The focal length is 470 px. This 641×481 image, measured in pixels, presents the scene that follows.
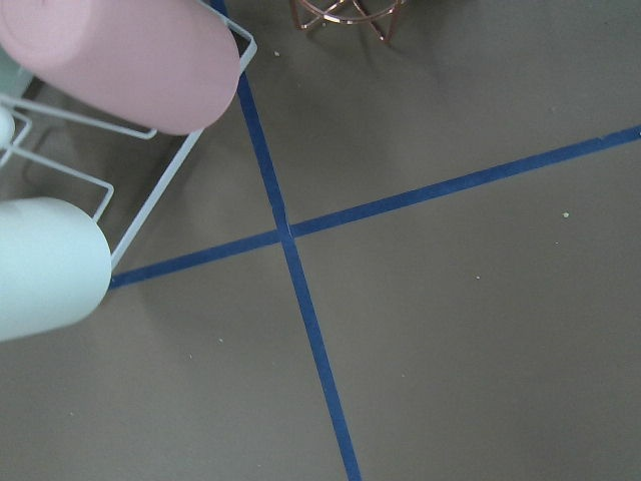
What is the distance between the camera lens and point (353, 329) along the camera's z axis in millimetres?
340

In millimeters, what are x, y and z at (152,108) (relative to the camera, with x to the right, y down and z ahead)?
(-84, -68, 234)

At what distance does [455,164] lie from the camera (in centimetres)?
33.2

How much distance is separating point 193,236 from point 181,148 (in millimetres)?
63

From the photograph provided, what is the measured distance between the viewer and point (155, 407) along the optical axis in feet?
1.136

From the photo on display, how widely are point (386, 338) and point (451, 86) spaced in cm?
18.6

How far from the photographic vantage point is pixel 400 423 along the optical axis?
34.2cm

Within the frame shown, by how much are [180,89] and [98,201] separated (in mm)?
149

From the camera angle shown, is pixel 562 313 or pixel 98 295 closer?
pixel 98 295

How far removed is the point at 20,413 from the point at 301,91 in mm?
319

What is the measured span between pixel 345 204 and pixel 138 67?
171 millimetres

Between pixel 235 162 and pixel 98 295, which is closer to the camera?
pixel 98 295

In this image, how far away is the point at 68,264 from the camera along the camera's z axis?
0.741ft

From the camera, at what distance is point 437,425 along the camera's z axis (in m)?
0.341

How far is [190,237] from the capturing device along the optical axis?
340mm

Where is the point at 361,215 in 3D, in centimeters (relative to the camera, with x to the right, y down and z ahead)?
(2.9, -2.0, 33.6)

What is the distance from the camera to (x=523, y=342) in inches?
13.26

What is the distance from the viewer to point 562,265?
333 millimetres

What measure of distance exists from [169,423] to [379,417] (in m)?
0.155

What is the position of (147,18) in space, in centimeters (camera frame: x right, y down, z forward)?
(-7.3, -9.4, 19.5)
